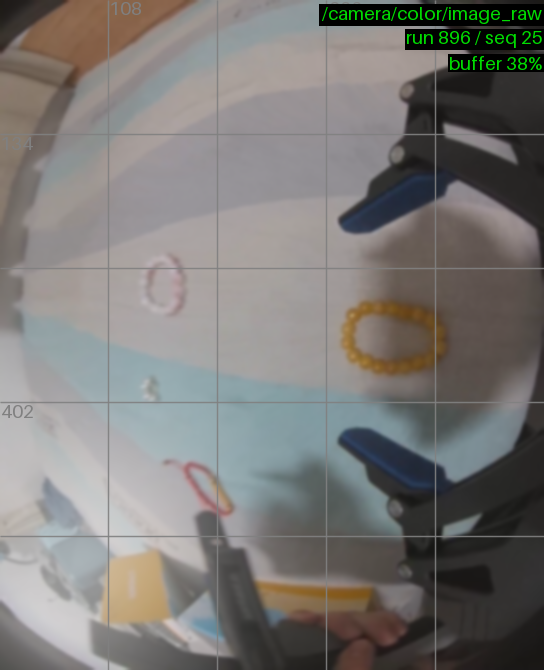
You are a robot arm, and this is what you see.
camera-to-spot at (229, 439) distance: 0.228 m.
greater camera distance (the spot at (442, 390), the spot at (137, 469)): The spot at (137, 469).
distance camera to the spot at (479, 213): 0.128 m.
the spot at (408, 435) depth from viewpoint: 0.159 m.
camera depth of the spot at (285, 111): 0.189 m.
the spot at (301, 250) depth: 0.191 m.
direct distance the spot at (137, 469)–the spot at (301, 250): 0.392 m.
